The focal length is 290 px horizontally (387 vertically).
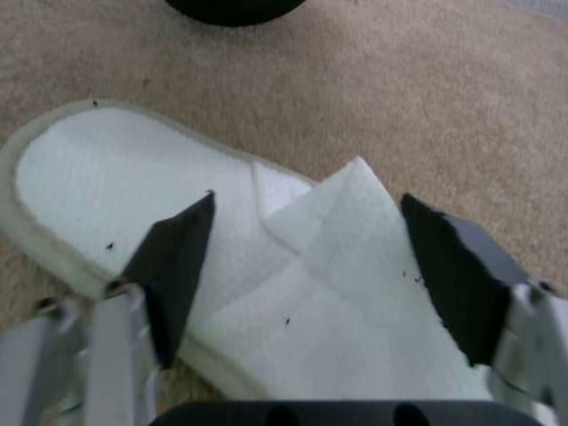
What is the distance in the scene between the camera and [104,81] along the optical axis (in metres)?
0.195

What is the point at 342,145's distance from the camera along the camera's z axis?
0.712 ft

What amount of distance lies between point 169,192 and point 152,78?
9.7 centimetres

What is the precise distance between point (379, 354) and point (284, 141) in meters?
0.124

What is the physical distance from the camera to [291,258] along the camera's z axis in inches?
5.43

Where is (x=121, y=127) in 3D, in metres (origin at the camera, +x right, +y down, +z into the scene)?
(-0.089, -0.034, 0.156)

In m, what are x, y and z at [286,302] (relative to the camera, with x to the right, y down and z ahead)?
(0.001, 0.031, 0.128)

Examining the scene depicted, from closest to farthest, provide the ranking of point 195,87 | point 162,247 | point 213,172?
1. point 162,247
2. point 213,172
3. point 195,87

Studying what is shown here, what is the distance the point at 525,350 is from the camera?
0.073 m

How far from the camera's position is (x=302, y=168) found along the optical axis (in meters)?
0.196

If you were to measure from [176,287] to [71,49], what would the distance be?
7.75 inches

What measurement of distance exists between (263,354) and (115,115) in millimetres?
126

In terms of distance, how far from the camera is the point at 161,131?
0.540 feet

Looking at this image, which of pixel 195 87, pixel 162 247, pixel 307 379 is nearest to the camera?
pixel 162 247

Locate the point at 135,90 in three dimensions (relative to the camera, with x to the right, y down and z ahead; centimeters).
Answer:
(-10.2, -6.1, 19.7)

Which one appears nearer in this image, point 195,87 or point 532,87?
point 195,87

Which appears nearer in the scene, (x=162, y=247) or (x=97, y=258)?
(x=162, y=247)

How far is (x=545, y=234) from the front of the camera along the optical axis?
0.718 feet

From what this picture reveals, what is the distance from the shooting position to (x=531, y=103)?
342mm

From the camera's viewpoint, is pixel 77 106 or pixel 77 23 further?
pixel 77 23

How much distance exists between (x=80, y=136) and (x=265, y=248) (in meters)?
0.103

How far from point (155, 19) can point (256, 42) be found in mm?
88

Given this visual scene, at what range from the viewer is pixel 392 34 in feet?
1.155
